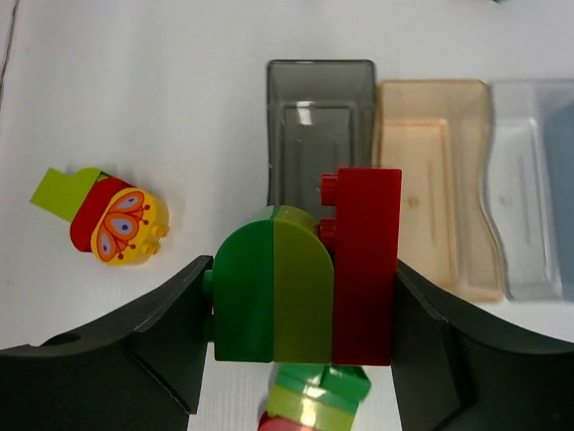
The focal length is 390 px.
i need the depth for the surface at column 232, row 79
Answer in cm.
35.3
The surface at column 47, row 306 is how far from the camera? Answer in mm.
330
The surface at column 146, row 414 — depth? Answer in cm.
8.5
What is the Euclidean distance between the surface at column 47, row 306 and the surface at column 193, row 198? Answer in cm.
14.9
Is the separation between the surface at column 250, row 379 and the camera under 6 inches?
no
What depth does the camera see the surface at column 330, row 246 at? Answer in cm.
11.9
